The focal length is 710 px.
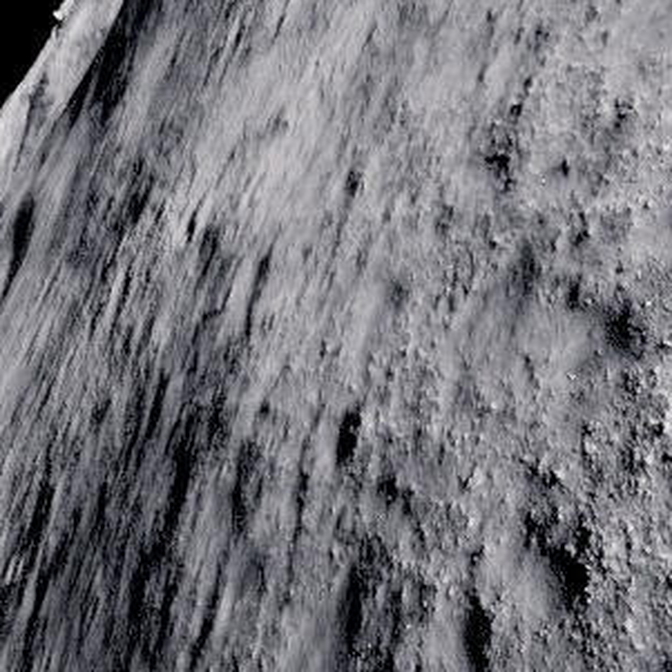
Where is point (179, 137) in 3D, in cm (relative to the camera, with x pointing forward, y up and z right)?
(3056, 755, -579)

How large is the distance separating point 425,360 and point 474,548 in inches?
109

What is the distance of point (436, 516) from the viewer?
6888 mm

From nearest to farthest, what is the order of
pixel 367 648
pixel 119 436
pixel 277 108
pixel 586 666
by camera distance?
pixel 586 666, pixel 367 648, pixel 119 436, pixel 277 108

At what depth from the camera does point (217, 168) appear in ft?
75.4

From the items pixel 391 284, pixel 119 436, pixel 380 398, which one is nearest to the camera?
pixel 380 398

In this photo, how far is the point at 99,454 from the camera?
18.4m

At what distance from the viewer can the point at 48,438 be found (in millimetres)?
23969

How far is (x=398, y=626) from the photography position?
6609 mm

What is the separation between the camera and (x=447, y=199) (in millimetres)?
10043

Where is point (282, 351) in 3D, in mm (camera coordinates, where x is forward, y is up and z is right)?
(12123, -306, -809)

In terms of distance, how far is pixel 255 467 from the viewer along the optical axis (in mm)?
10886

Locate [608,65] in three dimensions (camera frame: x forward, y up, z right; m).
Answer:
(8.42, 3.16, 3.23)

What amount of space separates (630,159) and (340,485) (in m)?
4.92

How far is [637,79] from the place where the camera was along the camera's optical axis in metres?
7.80

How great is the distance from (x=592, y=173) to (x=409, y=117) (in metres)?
5.60

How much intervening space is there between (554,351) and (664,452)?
180 cm

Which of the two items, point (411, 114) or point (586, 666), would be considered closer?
point (586, 666)

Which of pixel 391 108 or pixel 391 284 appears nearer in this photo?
pixel 391 284

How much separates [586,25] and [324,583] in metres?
7.70

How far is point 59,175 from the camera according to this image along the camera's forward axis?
2845 inches

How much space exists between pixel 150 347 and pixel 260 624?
11415 mm

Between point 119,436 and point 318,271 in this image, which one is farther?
point 119,436
